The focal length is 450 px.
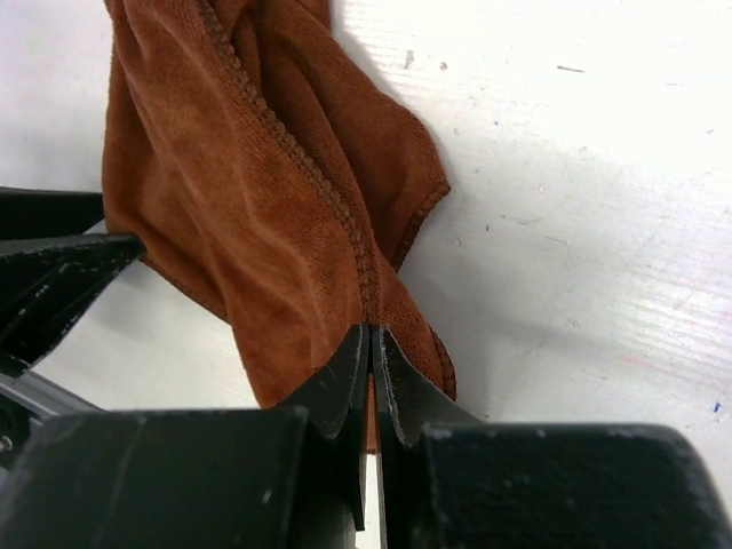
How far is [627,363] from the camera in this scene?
0.598 feet

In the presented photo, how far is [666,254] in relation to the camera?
0.548 ft

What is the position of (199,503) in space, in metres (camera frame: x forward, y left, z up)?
(0.030, 0.012, -0.015)

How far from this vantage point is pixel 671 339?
17.3 cm

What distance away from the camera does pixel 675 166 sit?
0.159m

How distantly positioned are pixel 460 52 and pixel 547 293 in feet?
0.340

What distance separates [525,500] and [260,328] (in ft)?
0.686

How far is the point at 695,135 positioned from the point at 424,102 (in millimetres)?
99

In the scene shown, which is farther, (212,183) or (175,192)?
(175,192)

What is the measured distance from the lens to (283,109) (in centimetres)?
18.8

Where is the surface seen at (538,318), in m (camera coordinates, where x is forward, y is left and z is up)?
(0.192, -0.070, -0.016)

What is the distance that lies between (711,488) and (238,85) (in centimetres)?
18.4

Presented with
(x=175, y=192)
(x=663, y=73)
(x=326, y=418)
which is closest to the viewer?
(x=326, y=418)

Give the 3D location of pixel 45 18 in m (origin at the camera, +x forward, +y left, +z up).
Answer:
(0.259, 0.192, 0.153)

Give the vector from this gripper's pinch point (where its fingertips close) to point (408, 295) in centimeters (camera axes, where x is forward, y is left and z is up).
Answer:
(3.0, -1.5, 1.2)

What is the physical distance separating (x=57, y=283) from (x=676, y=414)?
0.286 metres

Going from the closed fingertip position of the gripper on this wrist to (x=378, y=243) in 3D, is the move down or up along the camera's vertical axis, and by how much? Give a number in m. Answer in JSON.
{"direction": "up", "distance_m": 0.035}

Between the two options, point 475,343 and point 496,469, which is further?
point 475,343

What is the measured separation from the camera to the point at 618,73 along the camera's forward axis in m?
0.158

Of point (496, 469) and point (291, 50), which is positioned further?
point (291, 50)

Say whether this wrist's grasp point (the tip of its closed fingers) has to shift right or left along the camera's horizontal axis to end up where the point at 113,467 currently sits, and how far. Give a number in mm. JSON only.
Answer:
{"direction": "left", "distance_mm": 17}

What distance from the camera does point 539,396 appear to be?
0.657 feet

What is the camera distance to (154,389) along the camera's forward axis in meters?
0.306

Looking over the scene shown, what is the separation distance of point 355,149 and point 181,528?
18.2 cm

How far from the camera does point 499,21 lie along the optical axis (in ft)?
0.553

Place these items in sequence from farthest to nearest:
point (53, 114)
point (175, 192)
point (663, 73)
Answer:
point (53, 114)
point (175, 192)
point (663, 73)

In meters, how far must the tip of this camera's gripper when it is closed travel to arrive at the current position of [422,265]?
0.066
